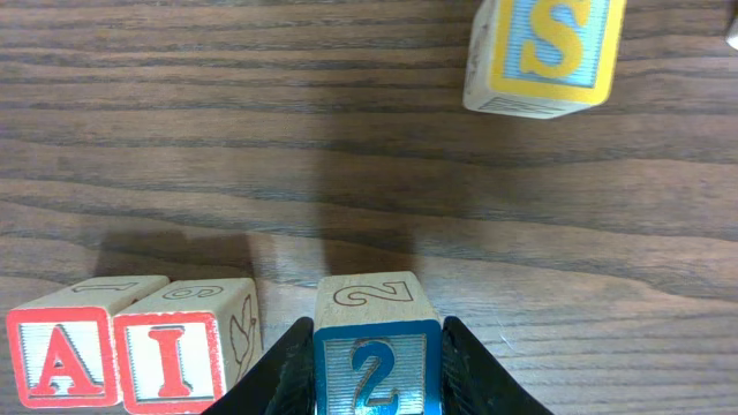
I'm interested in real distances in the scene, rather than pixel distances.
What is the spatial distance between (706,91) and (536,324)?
9.3 cm

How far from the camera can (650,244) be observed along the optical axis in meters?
0.124

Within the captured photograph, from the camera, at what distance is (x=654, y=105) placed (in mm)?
119

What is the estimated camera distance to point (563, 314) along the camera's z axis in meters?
0.128

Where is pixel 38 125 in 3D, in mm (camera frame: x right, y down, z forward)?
(-114, -28, 126)

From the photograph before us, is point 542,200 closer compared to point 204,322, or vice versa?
point 204,322

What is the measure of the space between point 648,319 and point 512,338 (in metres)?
0.047

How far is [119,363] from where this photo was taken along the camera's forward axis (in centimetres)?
10.2

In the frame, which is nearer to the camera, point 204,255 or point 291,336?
point 291,336

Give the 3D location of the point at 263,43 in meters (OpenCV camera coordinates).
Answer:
(-0.035, -0.053, 0.121)

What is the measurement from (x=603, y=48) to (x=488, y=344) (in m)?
0.096

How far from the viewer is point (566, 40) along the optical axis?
0.090m

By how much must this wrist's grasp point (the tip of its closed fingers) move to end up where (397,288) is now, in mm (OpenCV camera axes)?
(8, -12, 6)

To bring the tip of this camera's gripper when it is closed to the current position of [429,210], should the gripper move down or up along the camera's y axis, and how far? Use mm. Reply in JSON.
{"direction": "up", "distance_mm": 33}

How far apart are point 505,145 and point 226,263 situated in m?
0.102

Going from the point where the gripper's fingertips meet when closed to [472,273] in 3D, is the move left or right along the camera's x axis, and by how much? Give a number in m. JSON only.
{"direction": "right", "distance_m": 0.035}

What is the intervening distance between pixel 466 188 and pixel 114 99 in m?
0.121

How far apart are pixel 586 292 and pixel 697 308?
38 millimetres

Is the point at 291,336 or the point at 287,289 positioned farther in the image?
the point at 287,289

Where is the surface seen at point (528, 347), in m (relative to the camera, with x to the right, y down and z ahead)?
(0.054, 0.049, 0.129)

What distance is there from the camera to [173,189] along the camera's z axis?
0.127 meters

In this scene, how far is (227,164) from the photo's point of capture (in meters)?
0.126

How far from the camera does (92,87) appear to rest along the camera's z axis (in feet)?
0.408

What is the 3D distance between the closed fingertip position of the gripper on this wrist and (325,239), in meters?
0.042

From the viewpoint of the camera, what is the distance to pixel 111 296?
0.353 ft
